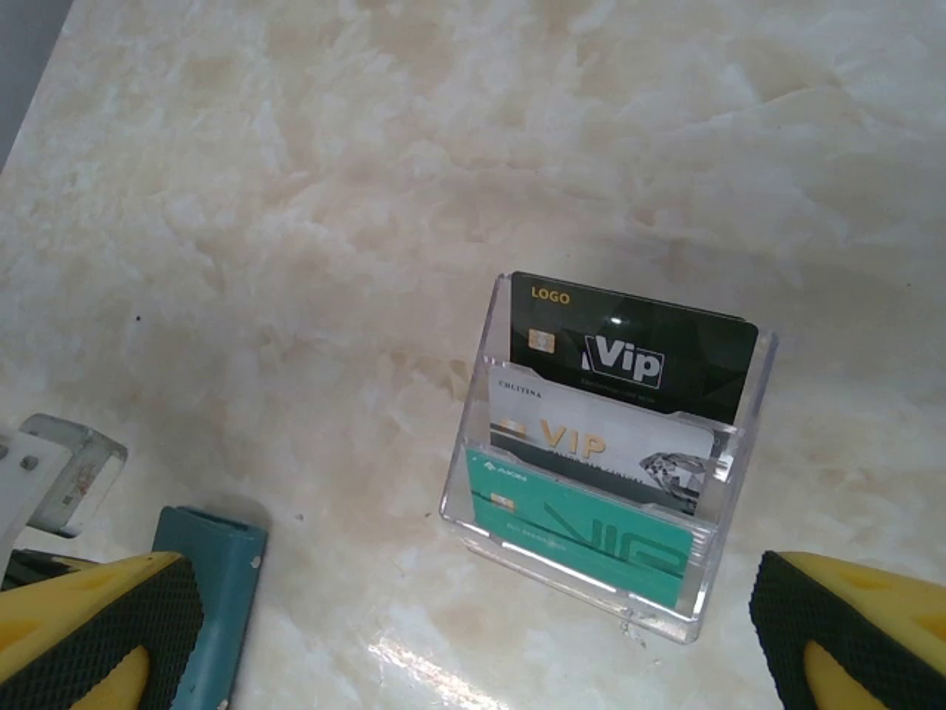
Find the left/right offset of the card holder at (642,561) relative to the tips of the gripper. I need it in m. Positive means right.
0.06

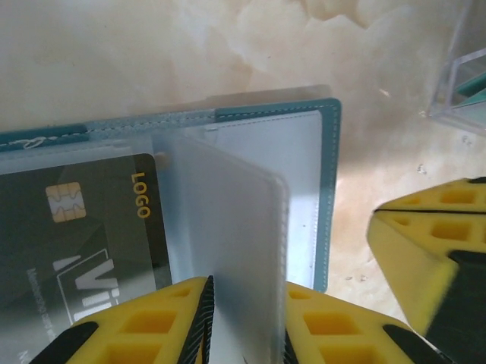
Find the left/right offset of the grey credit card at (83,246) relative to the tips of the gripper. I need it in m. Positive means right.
-0.05

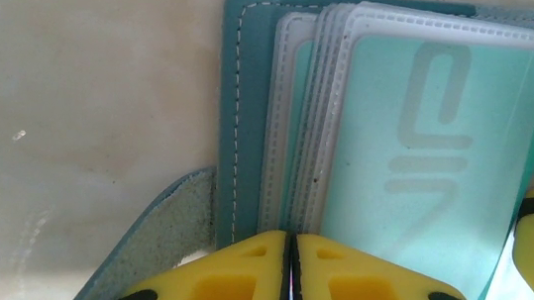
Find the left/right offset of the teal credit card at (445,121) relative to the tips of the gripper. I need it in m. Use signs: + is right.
0.03

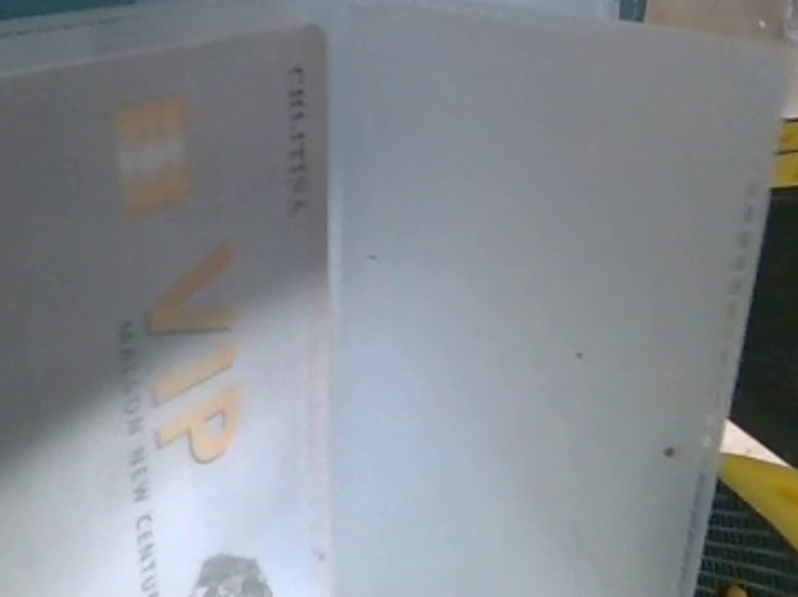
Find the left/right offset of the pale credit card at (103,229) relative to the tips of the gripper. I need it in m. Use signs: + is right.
-0.02

